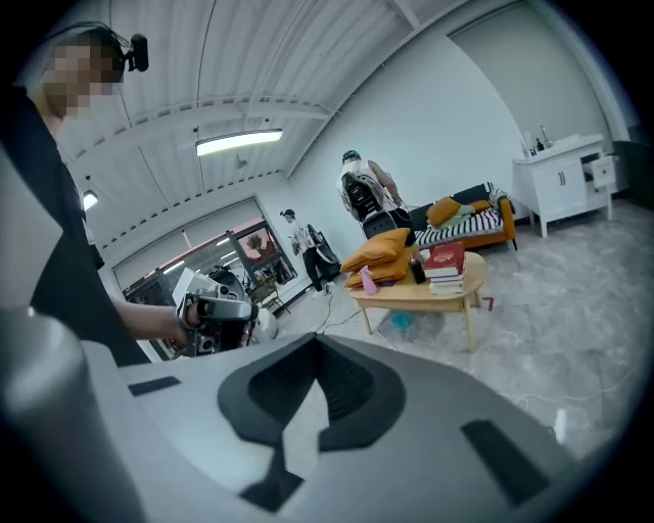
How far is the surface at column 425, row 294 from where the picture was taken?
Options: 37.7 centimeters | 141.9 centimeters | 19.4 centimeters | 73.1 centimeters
73.1 centimeters
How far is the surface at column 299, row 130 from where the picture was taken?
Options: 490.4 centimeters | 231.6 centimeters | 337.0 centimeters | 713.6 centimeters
231.6 centimeters
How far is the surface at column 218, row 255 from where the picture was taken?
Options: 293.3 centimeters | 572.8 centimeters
293.3 centimeters
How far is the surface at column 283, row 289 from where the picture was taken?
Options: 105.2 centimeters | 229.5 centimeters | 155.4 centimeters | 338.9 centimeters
338.9 centimeters
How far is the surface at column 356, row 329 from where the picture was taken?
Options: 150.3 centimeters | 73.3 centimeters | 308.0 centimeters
150.3 centimeters
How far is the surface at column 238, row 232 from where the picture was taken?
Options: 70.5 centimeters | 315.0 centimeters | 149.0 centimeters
315.0 centimeters
